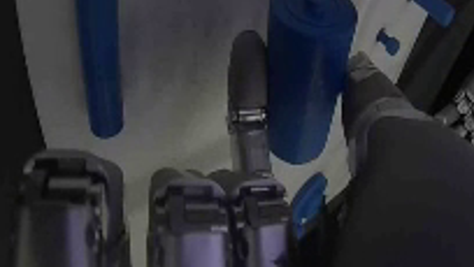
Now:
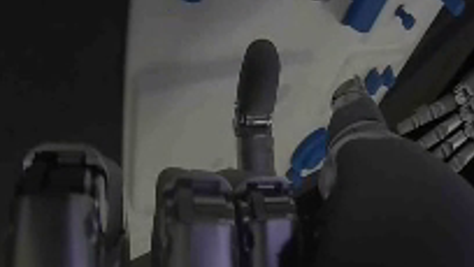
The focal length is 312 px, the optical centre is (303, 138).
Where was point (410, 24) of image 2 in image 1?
[394, 48]
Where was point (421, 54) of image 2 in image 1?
[414, 64]
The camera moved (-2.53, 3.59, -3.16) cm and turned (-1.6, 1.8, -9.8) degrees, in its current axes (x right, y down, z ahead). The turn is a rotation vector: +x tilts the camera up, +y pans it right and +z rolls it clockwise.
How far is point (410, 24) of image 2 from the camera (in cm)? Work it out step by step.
Match in image 1: (394, 48)
Lens distortion: too large to triangulate
Estimated depth ≈ 29.4 cm
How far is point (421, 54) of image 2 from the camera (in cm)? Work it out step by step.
Match in image 1: (414, 64)
Lens distortion: too large to triangulate
Estimated depth ≈ 46.6 cm
